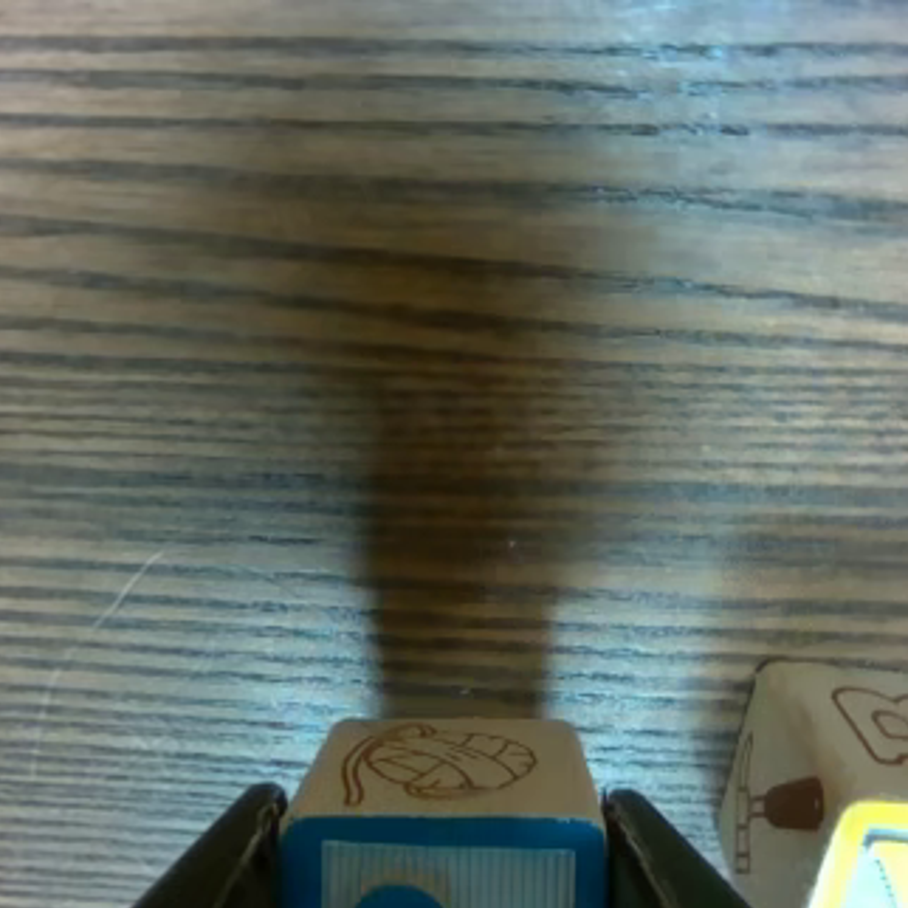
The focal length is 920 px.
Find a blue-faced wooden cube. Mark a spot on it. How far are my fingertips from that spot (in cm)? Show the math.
Where the fingertips would meet: pixel (440, 840), depth ≈ 9.5 cm
Blue-faced wooden cube: pixel (441, 836), depth ≈ 8.0 cm
Ahead = object depth - fingertip depth = 8.0 - 9.5 = -1.5 cm
Right of the fingertips ≈ 0.0 cm
Down from the fingertips ≈ -0.6 cm
Straight-line distance = √(ahead² + right² + down²) = √((-1.5)² + 0.0² + (-0.6)²) = 1.6 cm
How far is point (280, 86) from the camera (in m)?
0.102
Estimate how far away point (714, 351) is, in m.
0.109
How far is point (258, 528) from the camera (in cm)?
11.9
